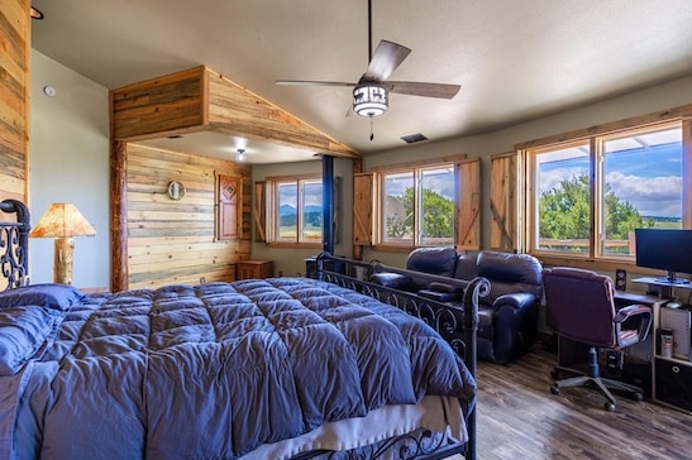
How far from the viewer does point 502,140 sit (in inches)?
183

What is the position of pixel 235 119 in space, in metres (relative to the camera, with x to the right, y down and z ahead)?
(-1.26, -1.28, 4.33)

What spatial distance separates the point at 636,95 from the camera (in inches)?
131

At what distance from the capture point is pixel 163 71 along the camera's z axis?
13.7 feet

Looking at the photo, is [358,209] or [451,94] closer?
[451,94]

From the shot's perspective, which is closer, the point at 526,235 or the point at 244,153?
the point at 526,235

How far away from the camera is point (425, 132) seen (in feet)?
16.7

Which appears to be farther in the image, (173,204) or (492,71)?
(173,204)

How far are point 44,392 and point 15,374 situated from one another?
10 cm

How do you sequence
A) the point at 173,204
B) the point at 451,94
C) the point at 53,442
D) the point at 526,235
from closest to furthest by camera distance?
the point at 53,442 < the point at 451,94 < the point at 526,235 < the point at 173,204

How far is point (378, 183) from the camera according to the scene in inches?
246

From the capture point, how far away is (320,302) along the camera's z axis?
216 centimetres

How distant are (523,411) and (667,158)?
8.69ft

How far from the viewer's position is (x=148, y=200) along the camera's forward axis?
5.77 metres

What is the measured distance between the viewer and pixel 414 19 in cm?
281

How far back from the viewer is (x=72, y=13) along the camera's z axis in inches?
125

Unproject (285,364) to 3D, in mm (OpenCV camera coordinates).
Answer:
(-232, 521, 1480)

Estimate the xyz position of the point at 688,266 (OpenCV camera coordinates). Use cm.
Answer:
(259, 27, 271)

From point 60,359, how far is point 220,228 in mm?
5730

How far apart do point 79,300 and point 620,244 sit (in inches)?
179

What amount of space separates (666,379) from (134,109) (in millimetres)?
5889

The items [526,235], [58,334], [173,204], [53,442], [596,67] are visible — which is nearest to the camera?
[53,442]

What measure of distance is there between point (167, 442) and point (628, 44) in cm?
369
